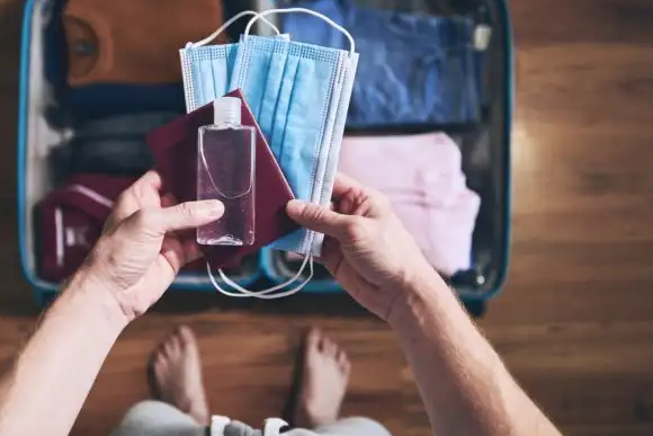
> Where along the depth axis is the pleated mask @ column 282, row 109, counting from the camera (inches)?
Close to 36.5 inches.
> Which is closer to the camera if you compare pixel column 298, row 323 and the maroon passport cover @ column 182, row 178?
The maroon passport cover @ column 182, row 178.
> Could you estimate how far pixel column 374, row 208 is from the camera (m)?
That's 0.913 meters.
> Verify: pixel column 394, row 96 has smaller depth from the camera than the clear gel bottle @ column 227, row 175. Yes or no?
No
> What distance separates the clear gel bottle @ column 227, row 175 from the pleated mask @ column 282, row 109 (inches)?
That's roughly 3.2 inches.
